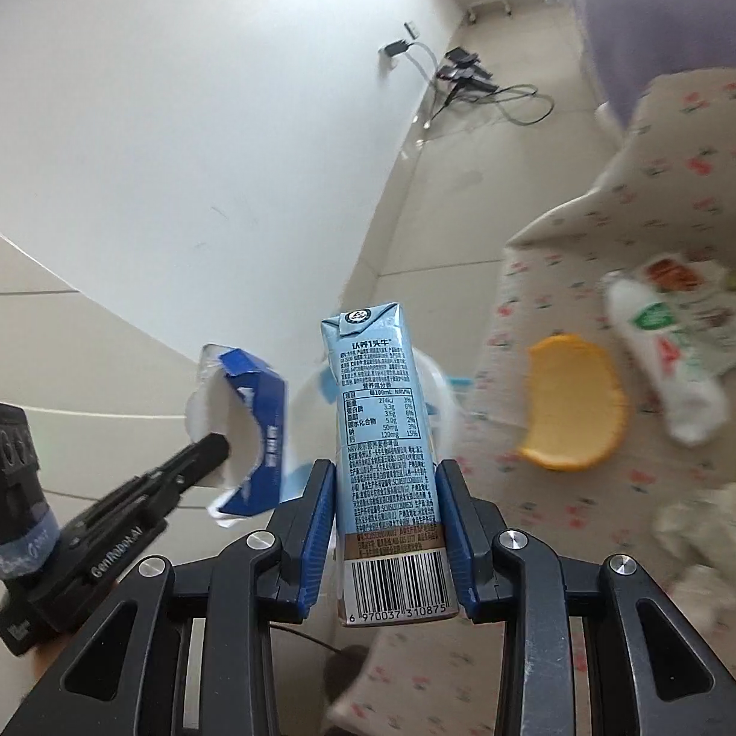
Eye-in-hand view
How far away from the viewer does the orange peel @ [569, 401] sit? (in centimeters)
20cm
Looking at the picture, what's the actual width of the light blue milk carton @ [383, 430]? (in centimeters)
3cm
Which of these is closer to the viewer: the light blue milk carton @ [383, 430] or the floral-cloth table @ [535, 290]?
The light blue milk carton
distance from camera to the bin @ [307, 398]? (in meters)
0.37m
